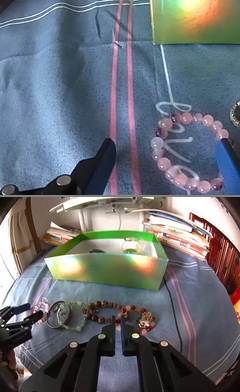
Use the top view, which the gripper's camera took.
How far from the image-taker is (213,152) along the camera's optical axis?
0.393 ft

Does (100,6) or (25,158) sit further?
(100,6)

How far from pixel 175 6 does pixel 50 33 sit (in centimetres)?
15.9

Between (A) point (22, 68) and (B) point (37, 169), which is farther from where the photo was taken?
(A) point (22, 68)

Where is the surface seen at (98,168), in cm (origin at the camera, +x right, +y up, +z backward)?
(-1.2, -3.4, -9.3)

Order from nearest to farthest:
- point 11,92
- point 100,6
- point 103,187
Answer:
point 103,187 → point 11,92 → point 100,6

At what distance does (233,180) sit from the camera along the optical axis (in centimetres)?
7.7

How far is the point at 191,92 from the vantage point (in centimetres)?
15.0

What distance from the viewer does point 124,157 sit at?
131 mm

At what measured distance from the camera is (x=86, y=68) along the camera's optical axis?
0.623 feet

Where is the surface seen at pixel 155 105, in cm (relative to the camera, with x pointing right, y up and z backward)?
(2.7, -0.6, -15.1)

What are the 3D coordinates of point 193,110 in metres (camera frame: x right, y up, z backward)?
(0.054, -0.010, -0.141)

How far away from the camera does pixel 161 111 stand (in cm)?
14.7

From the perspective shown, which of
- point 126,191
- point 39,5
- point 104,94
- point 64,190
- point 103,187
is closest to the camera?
point 64,190

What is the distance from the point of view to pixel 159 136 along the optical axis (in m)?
0.135

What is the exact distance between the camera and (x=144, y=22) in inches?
8.60

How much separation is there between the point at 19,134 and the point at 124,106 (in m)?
0.099

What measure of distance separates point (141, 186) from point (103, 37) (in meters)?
0.158

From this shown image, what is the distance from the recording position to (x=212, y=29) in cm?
16.0

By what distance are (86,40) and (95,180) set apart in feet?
0.554

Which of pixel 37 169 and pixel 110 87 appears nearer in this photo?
pixel 37 169

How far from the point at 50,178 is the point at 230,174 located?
11.9 centimetres

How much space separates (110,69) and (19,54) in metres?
0.139
